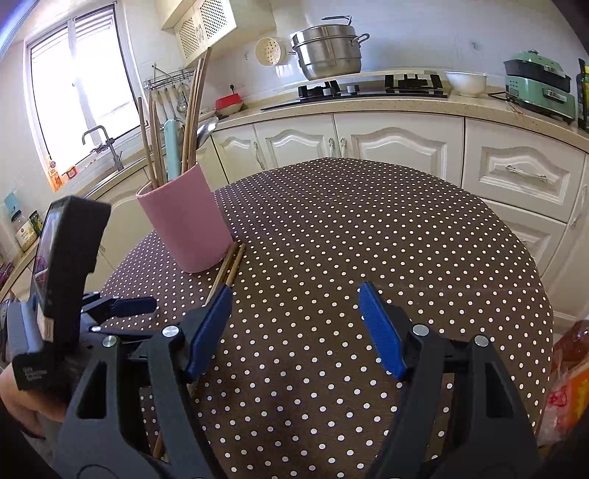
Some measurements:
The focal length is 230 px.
Operator: which of the steel pot at (327, 51) and the surface at (240, 87) does the camera see from farther away
Robot: the surface at (240, 87)
Operator: How far does the sink tap at (112, 150) lie from the point of view of this shot? Report lengths in millimeters.
Robot: about 1014 millimetres
Operator: From the camera, how far is the white bowl at (465, 83)? Report lengths in millimeters.
Robot: about 440 millimetres
Operator: Which one is deeper in the image, the surface at (398, 98) or the surface at (232, 210)?
Robot: the surface at (398, 98)
Operator: Give me the range from the camera to the surface at (443, 236). Report lengths in millimeters.
Robot: about 199 millimetres
